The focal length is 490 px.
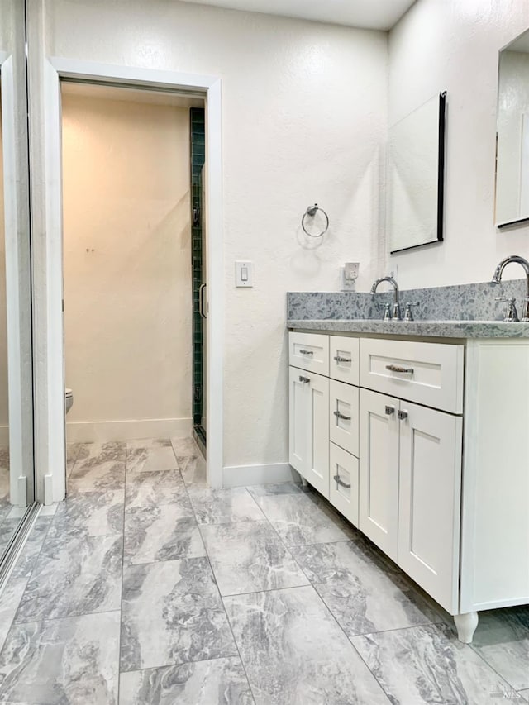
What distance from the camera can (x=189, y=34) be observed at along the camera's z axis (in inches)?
93.0

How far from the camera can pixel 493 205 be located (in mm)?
1844

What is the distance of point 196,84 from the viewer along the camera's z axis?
2369 mm

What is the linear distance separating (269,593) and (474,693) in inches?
24.2

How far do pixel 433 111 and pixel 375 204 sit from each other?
548 millimetres

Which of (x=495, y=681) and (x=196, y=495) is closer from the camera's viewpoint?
(x=495, y=681)

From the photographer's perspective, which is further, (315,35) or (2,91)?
(315,35)

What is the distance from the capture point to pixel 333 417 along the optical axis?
1.98 m

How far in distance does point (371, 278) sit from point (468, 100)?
37.4 inches

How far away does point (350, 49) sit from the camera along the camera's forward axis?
256 centimetres

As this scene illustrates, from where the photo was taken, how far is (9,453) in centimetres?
202

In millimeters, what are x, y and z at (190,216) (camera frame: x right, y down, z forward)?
(-551, -1009, 3645)

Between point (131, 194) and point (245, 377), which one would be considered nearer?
point (245, 377)

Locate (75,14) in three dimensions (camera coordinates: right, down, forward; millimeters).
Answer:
(-863, -1545, 2238)

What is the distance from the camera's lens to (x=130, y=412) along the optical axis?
361cm

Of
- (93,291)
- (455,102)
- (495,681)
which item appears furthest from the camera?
(93,291)

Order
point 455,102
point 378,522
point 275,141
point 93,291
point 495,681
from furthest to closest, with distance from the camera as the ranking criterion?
point 93,291 > point 275,141 > point 455,102 > point 378,522 > point 495,681

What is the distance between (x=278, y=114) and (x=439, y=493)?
203 cm

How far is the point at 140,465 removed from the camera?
290cm

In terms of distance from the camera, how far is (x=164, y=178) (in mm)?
3588

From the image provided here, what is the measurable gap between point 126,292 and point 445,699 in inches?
123

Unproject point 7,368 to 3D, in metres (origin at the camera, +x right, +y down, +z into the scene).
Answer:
(-1.08, 0.07, 2.05)

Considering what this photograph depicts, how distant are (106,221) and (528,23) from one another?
2759mm
